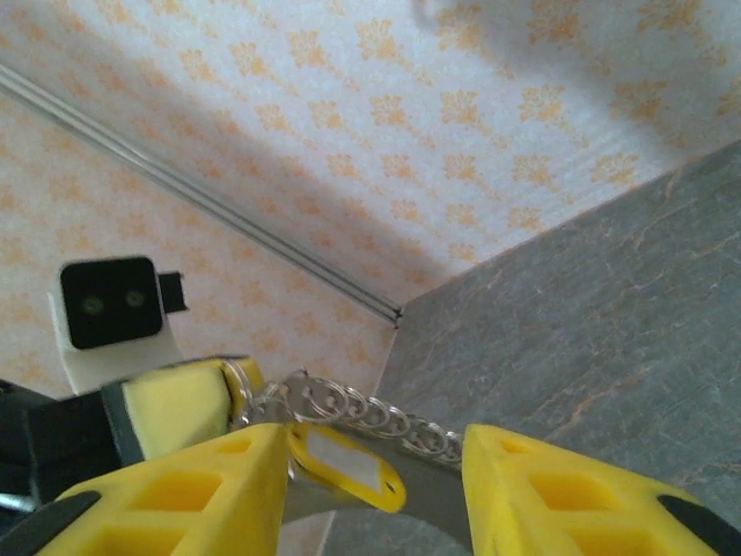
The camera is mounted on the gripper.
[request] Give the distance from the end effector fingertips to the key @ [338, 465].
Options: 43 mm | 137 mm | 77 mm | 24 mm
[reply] 77 mm
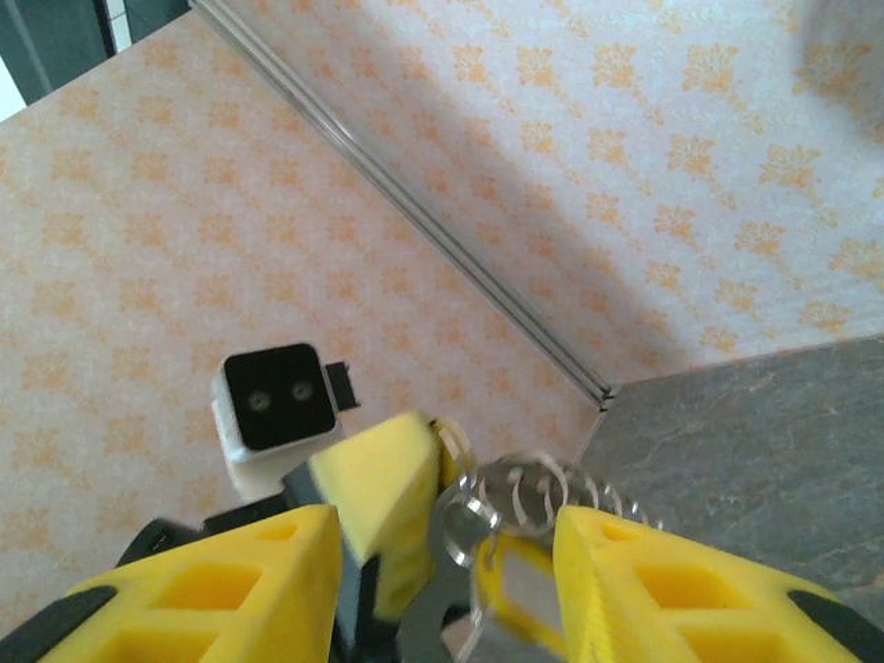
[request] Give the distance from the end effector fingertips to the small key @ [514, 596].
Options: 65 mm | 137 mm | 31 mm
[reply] 65 mm
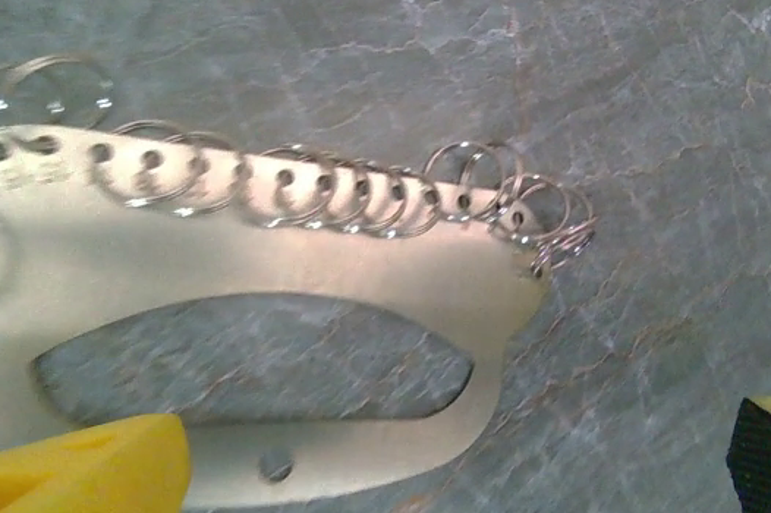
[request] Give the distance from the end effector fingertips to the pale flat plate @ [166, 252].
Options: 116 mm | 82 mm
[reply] 82 mm
